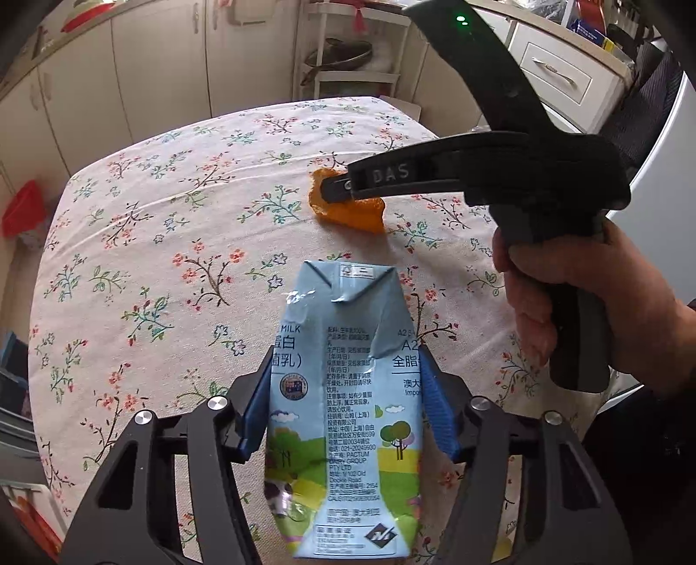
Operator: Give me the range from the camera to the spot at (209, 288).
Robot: 0.153 meters
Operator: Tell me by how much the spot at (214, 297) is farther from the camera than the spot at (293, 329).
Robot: 0.046 meters
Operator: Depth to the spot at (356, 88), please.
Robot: 0.853 meters
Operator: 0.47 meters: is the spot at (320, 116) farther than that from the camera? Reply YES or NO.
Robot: NO
